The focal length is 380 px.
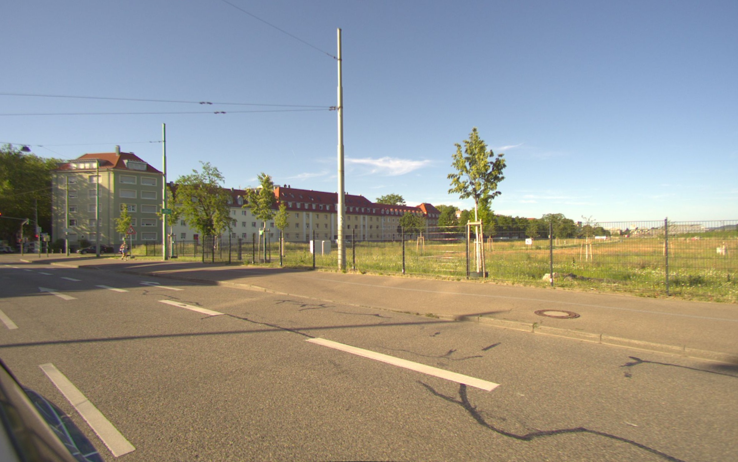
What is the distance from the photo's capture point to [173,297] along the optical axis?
11.0 meters

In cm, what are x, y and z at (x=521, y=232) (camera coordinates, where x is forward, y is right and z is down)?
(1104, 456, 9)

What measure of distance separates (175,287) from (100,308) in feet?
16.9

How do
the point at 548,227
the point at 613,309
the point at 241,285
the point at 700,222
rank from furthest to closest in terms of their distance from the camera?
1. the point at 241,285
2. the point at 548,227
3. the point at 700,222
4. the point at 613,309

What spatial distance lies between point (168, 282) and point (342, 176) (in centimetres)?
843

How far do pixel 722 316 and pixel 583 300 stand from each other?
231 centimetres

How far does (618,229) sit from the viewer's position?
9560 millimetres

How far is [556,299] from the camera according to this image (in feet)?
29.5

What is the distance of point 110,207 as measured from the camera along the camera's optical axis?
78567mm

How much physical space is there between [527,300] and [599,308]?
1512mm

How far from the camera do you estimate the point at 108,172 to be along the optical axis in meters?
78.4

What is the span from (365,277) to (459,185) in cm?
479

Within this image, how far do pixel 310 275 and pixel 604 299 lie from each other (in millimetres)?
10352

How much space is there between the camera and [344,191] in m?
16.3

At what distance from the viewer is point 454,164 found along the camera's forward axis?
14791mm

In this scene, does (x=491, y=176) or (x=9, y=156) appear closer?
(x=491, y=176)

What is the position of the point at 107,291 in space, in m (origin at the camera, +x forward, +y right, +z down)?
(12.44, -8.30, 1.94)

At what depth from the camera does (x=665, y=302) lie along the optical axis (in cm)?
837

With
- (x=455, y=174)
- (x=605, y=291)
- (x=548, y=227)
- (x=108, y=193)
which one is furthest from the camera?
(x=108, y=193)

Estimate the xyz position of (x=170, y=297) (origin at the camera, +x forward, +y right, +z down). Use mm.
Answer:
(10910, -5490, 1863)

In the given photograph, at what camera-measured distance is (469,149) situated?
14.0m

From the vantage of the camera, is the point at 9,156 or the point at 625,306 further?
the point at 9,156

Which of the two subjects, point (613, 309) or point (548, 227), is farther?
point (548, 227)
